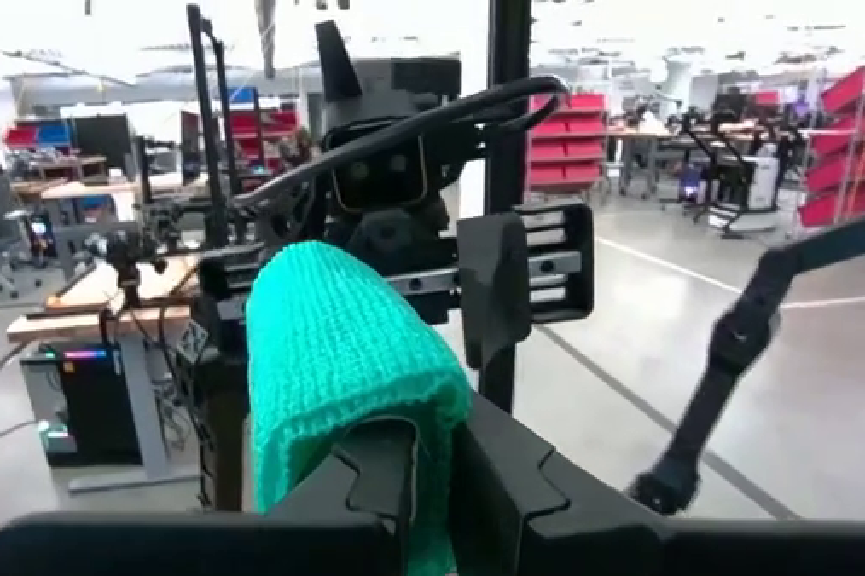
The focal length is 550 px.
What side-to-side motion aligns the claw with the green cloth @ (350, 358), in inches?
left 0.5
